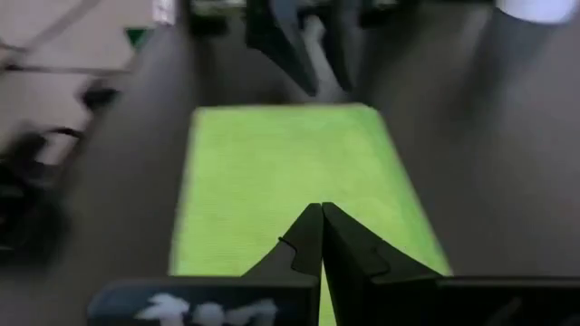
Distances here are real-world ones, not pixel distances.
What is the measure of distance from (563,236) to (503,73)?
0.641ft

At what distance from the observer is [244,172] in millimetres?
221

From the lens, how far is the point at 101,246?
7.16 inches

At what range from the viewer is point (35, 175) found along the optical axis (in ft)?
0.69

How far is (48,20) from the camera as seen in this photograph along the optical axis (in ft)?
7.22

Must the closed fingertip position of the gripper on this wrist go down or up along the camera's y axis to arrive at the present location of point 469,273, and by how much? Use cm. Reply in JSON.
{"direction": "down", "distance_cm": 4.6}

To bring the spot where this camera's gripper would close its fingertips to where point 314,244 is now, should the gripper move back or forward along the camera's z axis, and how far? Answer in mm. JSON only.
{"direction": "back", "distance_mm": 37}

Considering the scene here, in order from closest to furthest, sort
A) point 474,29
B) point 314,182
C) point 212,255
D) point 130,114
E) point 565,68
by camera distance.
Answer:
point 212,255
point 314,182
point 130,114
point 565,68
point 474,29

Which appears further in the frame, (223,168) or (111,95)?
(111,95)

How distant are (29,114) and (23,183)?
181.8cm

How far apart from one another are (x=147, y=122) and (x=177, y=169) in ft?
0.21

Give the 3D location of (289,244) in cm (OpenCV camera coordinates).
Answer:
(-0.1, 1.9, 7.2)

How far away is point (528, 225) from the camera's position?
7.73 inches

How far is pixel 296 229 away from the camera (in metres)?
0.08

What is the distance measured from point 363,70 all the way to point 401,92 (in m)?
0.05

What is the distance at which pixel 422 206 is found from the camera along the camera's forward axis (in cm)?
20.5

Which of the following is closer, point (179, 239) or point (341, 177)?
point (179, 239)

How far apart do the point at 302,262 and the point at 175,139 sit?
209 millimetres

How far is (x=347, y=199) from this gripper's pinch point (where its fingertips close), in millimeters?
101

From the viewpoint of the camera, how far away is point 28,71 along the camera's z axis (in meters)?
1.77

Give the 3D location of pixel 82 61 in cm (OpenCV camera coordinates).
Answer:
(-133.1, -66.1, 185.8)

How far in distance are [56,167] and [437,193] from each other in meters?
0.28

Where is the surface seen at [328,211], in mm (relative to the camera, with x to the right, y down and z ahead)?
(12, 15, 97)

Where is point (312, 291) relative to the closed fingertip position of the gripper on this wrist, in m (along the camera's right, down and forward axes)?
(-0.008, -0.003, -0.073)

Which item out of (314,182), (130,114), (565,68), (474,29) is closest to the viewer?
(314,182)

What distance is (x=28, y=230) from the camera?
18.7 cm

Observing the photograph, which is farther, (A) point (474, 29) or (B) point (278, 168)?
(A) point (474, 29)
